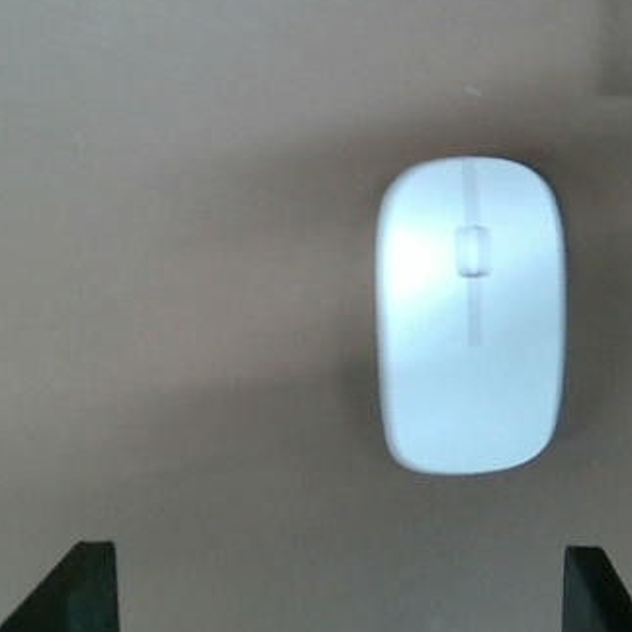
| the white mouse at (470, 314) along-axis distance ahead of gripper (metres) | 0.09 |
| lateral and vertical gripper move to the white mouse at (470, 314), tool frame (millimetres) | right 37; up 43 |
